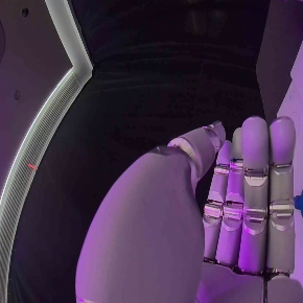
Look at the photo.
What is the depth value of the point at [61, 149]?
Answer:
Approximately 117.0 centimetres.
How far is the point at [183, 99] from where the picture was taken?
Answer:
Approximately 94.2 centimetres.
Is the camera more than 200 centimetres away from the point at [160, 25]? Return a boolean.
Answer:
False
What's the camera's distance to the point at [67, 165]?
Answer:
Approximately 106.0 centimetres.
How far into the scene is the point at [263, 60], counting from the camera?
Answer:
Approximately 43.1 centimetres.
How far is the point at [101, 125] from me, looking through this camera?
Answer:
Approximately 111.3 centimetres.
